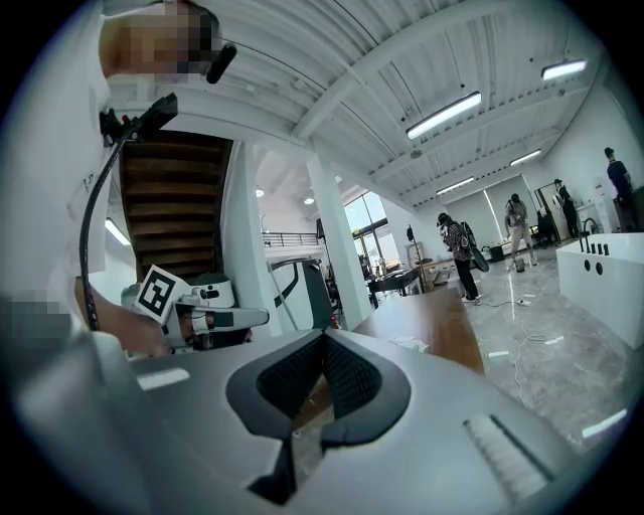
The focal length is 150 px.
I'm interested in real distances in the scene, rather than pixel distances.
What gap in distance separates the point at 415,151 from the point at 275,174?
4933 mm

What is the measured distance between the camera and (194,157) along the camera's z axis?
1290 millimetres

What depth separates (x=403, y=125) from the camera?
1.688 meters

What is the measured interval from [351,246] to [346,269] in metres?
0.260

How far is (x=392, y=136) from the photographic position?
1.965 metres

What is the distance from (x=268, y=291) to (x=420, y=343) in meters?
1.055

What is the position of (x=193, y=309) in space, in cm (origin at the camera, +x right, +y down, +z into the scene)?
(-16.7, 6.9, 15.5)

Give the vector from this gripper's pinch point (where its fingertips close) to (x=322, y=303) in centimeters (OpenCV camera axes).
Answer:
(-0.3, 50.1, 162.5)

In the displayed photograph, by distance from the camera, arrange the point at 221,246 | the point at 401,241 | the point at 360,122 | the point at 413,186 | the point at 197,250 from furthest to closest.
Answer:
the point at 401,241 > the point at 413,186 > the point at 221,246 > the point at 197,250 > the point at 360,122

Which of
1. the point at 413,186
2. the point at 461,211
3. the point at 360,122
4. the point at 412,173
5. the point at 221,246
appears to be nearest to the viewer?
the point at 360,122

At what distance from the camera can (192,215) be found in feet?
5.573

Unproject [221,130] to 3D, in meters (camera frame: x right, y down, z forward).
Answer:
(-1.024, -1.271, 1.104)

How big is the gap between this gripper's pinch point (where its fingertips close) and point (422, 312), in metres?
0.928

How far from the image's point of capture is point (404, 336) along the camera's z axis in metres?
0.587

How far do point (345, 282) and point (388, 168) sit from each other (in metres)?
2.521

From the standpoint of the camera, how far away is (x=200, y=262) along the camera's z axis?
7.312 feet

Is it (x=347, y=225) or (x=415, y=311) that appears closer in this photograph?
(x=415, y=311)

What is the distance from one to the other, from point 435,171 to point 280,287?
14.645ft

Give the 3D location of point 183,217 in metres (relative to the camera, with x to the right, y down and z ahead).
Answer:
(-1.970, -0.539, 1.670)

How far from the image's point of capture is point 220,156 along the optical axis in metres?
1.441

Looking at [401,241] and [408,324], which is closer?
[408,324]

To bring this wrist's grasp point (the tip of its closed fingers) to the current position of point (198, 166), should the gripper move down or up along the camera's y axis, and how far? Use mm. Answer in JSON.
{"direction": "up", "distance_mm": 1127}

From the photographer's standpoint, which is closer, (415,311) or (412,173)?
(415,311)

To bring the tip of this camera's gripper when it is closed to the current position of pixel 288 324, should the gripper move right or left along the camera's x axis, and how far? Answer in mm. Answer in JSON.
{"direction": "left", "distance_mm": 360}

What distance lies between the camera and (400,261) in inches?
239.86

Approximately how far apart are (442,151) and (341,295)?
3.568 m

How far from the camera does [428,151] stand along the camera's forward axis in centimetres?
204.2
